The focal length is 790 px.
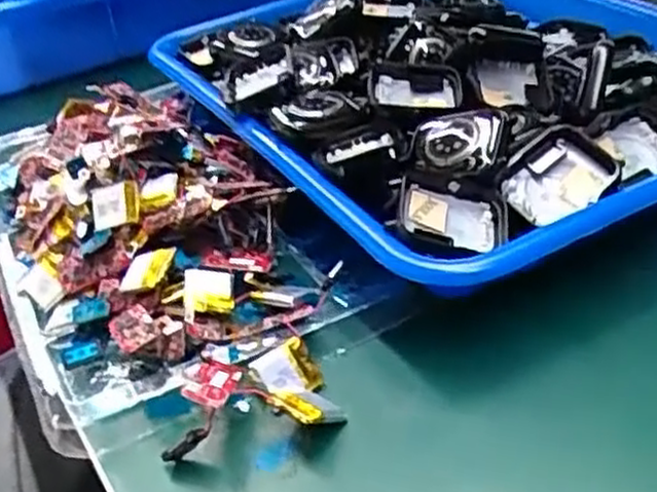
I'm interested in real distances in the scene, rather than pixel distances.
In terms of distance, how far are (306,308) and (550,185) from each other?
0.359 feet

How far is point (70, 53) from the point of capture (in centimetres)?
59.3

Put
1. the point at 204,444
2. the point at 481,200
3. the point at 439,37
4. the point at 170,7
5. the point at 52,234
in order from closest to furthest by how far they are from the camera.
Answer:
1. the point at 204,444
2. the point at 481,200
3. the point at 52,234
4. the point at 439,37
5. the point at 170,7

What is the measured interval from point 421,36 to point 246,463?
0.852 ft

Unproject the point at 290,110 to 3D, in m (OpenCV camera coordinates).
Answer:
(-0.018, -0.065, 0.381)

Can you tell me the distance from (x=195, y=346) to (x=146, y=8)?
14.41 inches

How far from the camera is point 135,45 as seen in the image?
0.579 metres

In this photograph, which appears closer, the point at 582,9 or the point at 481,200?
the point at 481,200

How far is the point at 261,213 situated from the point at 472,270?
136 millimetres

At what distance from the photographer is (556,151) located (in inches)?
12.66

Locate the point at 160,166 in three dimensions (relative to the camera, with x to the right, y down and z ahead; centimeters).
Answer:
(-7.7, -3.6, 36.9)

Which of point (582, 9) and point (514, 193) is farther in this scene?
point (582, 9)

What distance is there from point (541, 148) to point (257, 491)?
0.630 feet

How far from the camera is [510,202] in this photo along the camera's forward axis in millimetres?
321

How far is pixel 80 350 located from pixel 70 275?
47 mm

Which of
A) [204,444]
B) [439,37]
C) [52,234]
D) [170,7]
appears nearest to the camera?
[204,444]

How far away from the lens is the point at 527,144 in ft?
1.048

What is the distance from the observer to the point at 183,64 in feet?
1.637

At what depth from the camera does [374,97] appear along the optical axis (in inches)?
15.10

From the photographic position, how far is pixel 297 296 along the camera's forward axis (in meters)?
0.316

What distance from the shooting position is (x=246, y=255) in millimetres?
342

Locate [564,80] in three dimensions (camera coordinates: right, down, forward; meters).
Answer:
(0.120, -0.084, 0.401)
